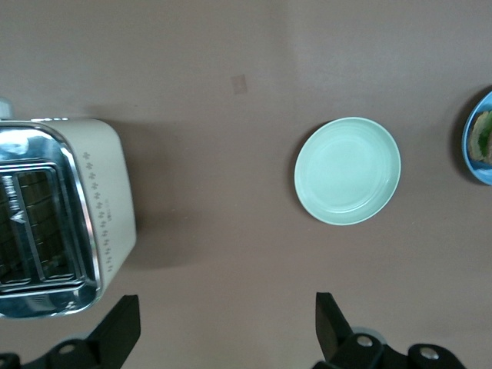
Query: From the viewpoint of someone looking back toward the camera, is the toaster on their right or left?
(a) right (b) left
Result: a
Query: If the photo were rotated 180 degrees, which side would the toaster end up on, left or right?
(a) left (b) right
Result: b
